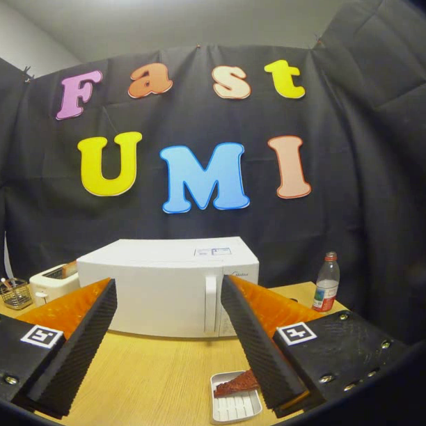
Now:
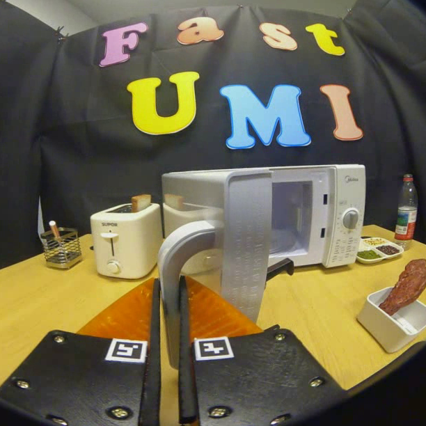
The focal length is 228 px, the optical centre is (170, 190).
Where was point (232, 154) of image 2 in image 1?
[168, 218]
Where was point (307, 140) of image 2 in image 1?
[245, 202]
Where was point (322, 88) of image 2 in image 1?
[270, 141]
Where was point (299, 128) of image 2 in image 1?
[238, 190]
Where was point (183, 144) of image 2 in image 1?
[124, 205]
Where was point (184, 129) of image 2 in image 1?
[124, 193]
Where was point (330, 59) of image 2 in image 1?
[286, 104]
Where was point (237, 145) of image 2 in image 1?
[173, 209]
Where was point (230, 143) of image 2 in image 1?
[167, 208]
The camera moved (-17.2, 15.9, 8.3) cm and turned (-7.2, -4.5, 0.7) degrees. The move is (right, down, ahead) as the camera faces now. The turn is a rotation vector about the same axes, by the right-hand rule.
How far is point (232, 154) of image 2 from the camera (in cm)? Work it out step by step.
Same point in image 1: (168, 218)
Lens distortion: too large to triangulate
Estimated depth: about 82.1 cm
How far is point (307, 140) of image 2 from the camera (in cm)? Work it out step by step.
Same point in image 1: (245, 202)
Lens distortion: too large to triangulate
Estimated depth: about 75.6 cm
